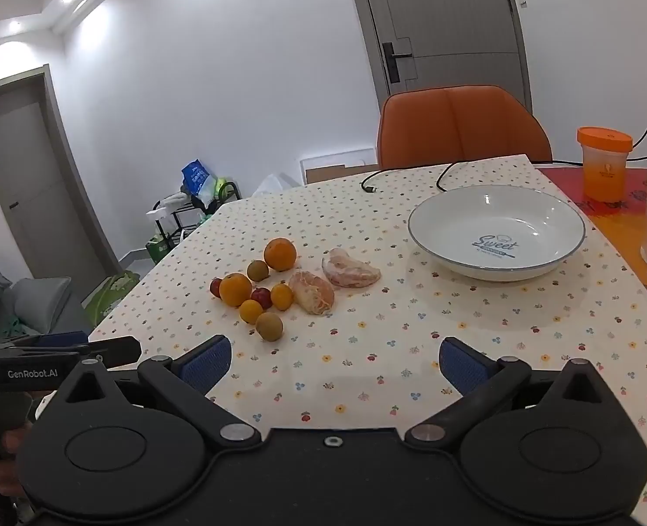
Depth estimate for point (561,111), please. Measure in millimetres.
Roughly 1065 mm

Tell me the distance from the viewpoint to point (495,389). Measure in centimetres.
Roughly 6.9 cm

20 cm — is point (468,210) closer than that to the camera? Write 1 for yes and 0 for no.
0

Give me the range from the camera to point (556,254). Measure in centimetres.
Roughly 27.5 cm

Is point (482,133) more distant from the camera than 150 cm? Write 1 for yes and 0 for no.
0

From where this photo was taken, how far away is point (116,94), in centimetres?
Roughly 180.3 cm

